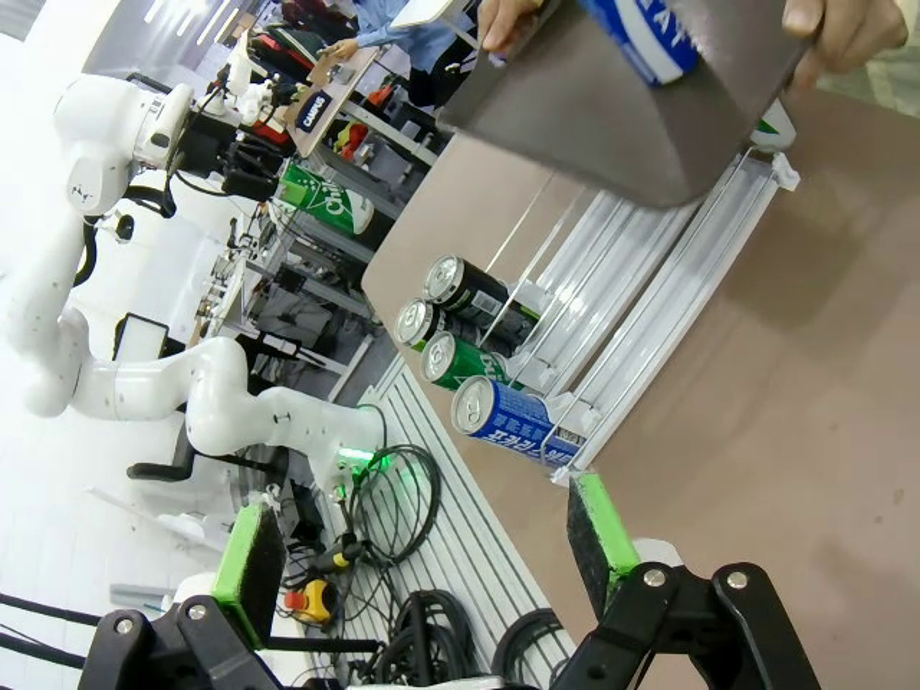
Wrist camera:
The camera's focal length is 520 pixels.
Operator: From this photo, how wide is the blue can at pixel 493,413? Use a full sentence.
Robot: The breadth of the blue can at pixel 493,413 is about 5.0 cm.
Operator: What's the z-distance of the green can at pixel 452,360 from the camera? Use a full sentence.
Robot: Along the camera's viewing axis, the green can at pixel 452,360 is 48.1 cm out.
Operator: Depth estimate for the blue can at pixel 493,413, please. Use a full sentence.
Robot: The blue can at pixel 493,413 sits 41.8 cm from the camera.
